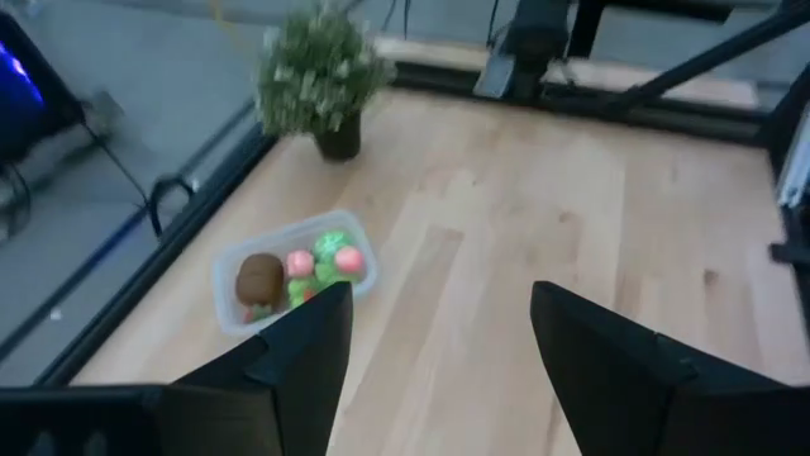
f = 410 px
By how much, and which way, is the produce @ (301, 269) off to the side of the gripper (millimetres)? Reply in plain English.
Probably 128 millimetres left.
Forward distance along the approach axis, fingertips to the produce @ (301, 269) (millimetres)? Reply in plain English.
Roughly 312 millimetres.
